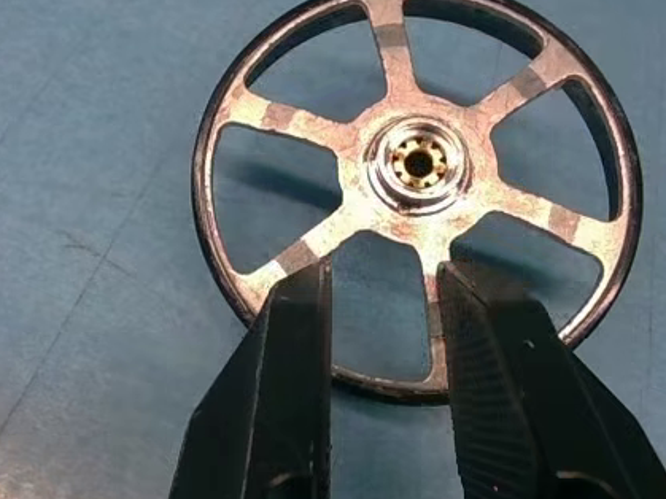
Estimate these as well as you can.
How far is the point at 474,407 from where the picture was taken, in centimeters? 8.3 cm
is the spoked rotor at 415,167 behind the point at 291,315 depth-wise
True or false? true
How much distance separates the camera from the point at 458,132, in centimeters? 11.5 cm
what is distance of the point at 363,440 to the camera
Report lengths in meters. 0.123 m
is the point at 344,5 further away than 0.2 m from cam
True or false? false
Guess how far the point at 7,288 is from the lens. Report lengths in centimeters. 13.1 cm
